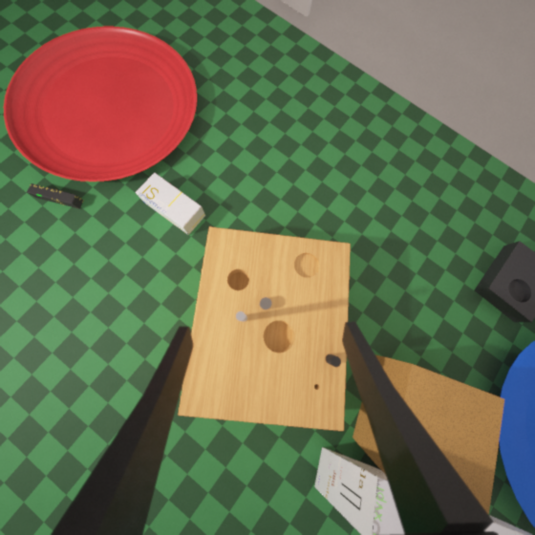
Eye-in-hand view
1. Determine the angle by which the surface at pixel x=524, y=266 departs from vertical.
90 deg.
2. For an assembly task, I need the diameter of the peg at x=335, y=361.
0.009 metres.
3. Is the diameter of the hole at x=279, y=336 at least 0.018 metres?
Yes.
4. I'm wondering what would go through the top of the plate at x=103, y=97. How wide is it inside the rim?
0.219 metres.
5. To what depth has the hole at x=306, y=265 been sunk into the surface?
0.005 metres.
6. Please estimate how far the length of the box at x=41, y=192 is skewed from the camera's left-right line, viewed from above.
14 deg.
